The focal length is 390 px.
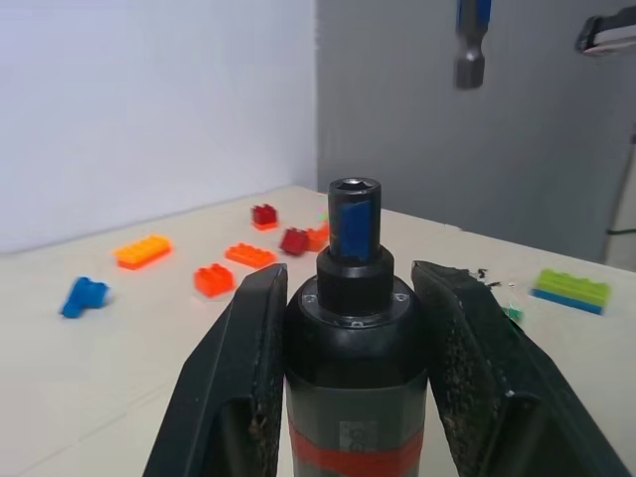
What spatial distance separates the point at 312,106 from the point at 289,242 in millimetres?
445

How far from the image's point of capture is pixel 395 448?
0.083m

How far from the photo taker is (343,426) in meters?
0.081

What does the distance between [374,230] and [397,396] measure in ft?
0.110

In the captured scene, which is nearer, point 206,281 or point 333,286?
point 333,286

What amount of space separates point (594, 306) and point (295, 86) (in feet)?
2.164

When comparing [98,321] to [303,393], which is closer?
[303,393]

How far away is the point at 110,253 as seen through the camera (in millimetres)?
522

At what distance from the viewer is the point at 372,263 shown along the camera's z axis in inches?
3.10

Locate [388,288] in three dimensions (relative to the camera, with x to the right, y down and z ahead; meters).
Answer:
(0.014, 0.010, 0.080)

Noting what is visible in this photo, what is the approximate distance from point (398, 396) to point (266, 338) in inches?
1.22

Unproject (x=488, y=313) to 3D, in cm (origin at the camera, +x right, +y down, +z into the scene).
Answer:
(3.0, 1.3, 6.8)

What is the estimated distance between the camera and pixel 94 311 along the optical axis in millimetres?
387

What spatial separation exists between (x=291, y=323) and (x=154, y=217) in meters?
0.633

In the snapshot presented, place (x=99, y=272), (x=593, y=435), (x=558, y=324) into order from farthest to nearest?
1. (x=99, y=272)
2. (x=558, y=324)
3. (x=593, y=435)

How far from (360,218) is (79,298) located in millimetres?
397

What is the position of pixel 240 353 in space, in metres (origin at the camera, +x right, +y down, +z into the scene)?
(-0.013, 0.018, 0.064)

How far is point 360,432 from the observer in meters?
0.080

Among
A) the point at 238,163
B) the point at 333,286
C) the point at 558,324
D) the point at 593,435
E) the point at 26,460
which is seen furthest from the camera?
the point at 238,163

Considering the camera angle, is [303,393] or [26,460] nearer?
[303,393]

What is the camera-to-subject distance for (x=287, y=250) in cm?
51.6

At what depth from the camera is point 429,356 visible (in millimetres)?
83

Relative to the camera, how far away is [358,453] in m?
0.082
